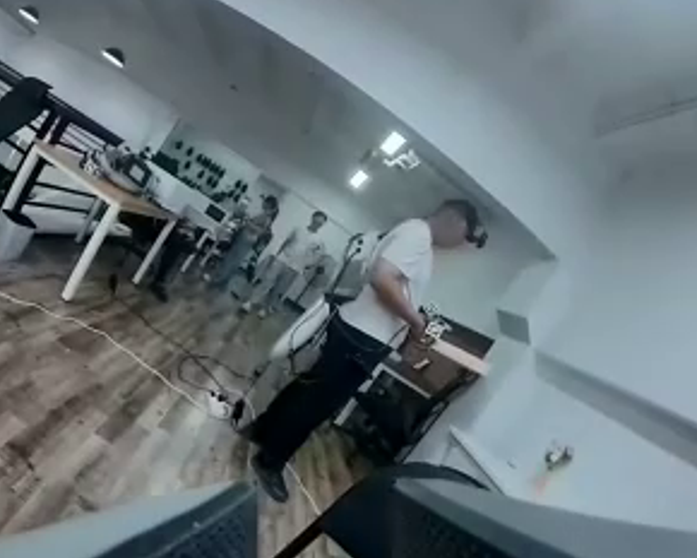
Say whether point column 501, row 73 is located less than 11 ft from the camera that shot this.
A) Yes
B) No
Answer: A)
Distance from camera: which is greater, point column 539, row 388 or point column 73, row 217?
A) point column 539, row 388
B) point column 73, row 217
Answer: B)
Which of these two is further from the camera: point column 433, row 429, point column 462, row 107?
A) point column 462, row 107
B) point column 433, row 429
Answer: B)
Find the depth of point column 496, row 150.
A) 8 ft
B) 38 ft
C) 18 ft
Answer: A)
